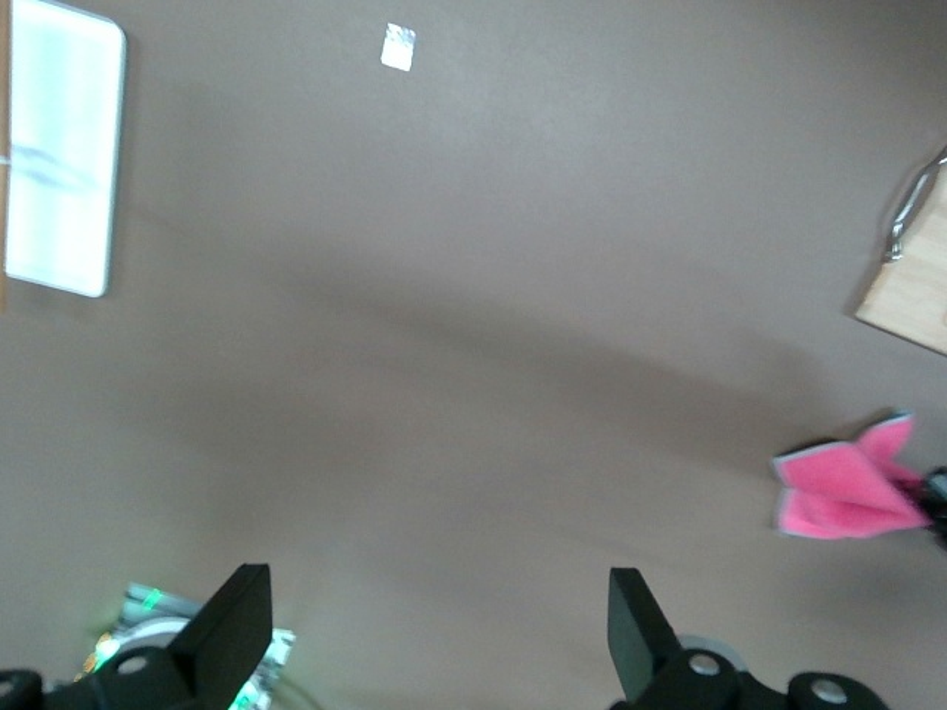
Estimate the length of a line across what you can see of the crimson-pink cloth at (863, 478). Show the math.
True size ≈ 14.6 cm
Edges: (785, 491), (912, 470)
Size in pixels = sqrt((912 - 785)^2 + (491 - 470)^2) = 129 px
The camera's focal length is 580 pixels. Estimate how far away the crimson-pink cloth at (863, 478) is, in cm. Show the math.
Depth = focal length * true size / size in pixels = 580 * 14.6 / 129 = 65.6 cm
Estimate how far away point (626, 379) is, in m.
0.60
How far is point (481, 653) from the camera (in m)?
0.71
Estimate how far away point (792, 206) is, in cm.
54.7
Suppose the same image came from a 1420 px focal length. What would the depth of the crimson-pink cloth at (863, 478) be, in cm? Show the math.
Depth = focal length * true size / size in pixels = 1420 * 14.6 / 129 = 160.7 cm
